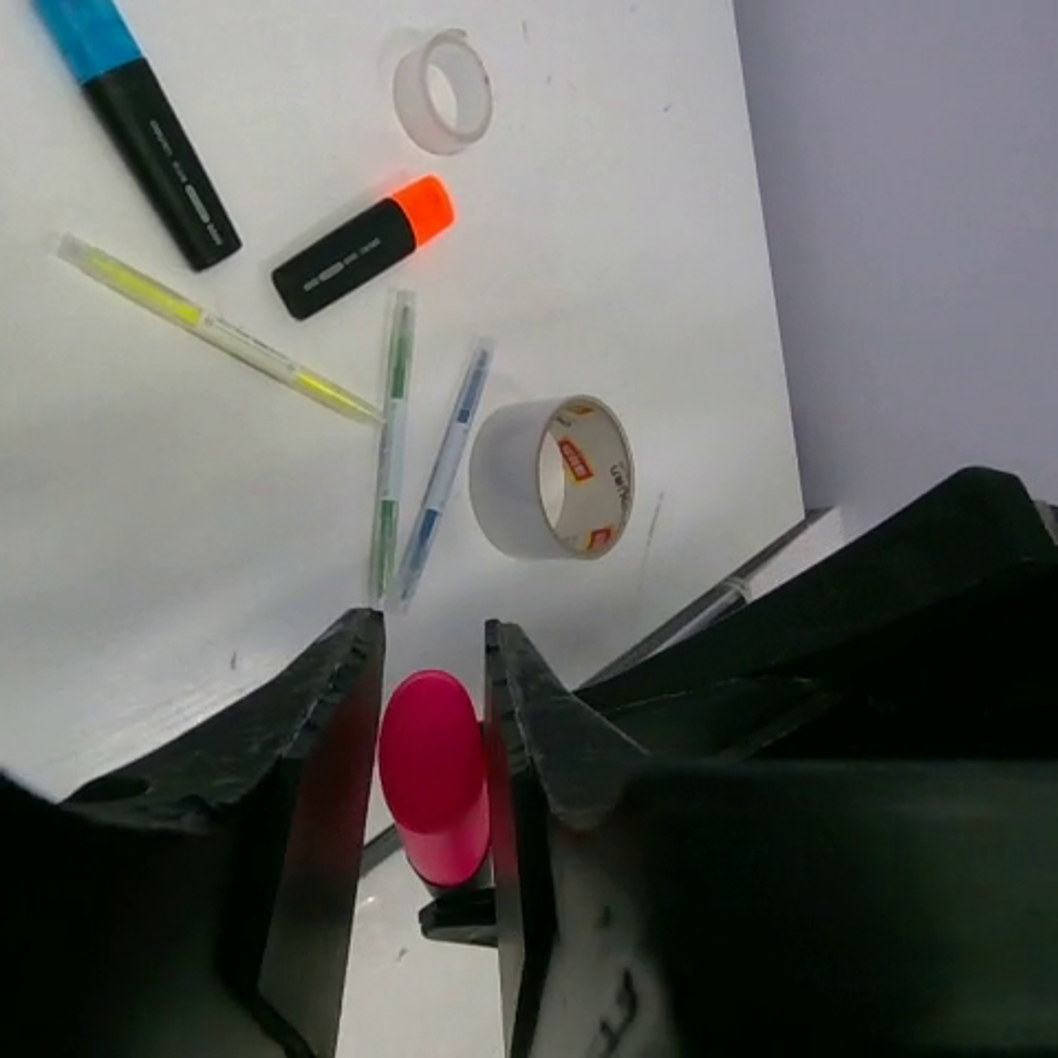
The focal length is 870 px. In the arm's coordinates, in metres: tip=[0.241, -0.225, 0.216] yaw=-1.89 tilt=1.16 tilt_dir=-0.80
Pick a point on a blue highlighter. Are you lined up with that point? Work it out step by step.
Blue highlighter: at (98, 45)
Where the gripper would land if lowered straight down: (9, 609)
Gap right in the image: about 0.013 m
Gap up in the image: about 0.194 m
Image right, in the arm's axes = (cos(yaw), sin(yaw)) = (cos(-1.89), sin(-1.89)) = (-0.314, -0.949)
Image up, in the arm's axes = (-sin(yaw), cos(yaw)) = (0.949, -0.314)
Move = gap right * image right + gap up * image up = 0.013 * (-0.314, -0.949) + 0.194 * (0.949, -0.314) = (0.180, -0.073) m
New position = tip + move = (0.241, -0.225) + (0.180, -0.073) = (0.421, -0.298) m
Distance to move = sqrt(0.180^2 + (-0.073)^2) = 0.194 m
Lined up (within 0.02 m)? 0.194 >= 0.02, so no
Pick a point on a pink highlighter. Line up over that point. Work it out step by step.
Pink highlighter: at (430, 739)
Where the gripper would land if lowered straight down: (9, 609)
Gap right in the image: about -0.010 m (as if seen from straight overhead; perspective puts the point's pixel right of the landing spot)
Gap up in the image: about -0.016 m
Image right, in the arm's axes = (cos(yaw), sin(yaw)) = (cos(-1.89), sin(-1.89)) = (-0.314, -0.949)
Image up, in the arm's axes = (-sin(yaw), cos(yaw)) = (0.949, -0.314)
Move = gap right * image right + gap up * image up = -0.010 * (-0.314, -0.949) + (-0.016) * (0.949, -0.314) = (-0.012, 0.015) m
New position = tip + move = (0.241, -0.225) + (-0.012, 0.015) = (0.229, -0.210) m
Distance to move = sqrt((-0.012)^2 + 0.015^2) = 0.019 m
Lined up before moving (within 0.02 m)? 0.019 < 0.02, so yes
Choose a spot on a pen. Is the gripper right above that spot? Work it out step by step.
Pen: at (106, 270)
Where the gripper would land if lowered straight down: (9, 609)
Gap right in the image: about 0.025 m
Gap up in the image: about 0.122 m
Image right, in the arm's axes = (cos(yaw), sin(yaw)) = (cos(-1.89), sin(-1.89)) = (-0.314, -0.949)
Image up, in the arm's axes = (-sin(yaw), cos(yaw)) = (0.949, -0.314)
Move = gap right * image right + gap up * image up = 0.025 * (-0.314, -0.949) + 0.122 * (0.949, -0.314) = (0.108, -0.062) m
New position = tip + move = (0.241, -0.225) + (0.108, -0.062) = (0.349, -0.287) m
Distance to move = sqrt(0.108^2 + (-0.062)^2) = 0.125 m
Lined up (within 0.02 m)? 0.125 >= 0.02, so no
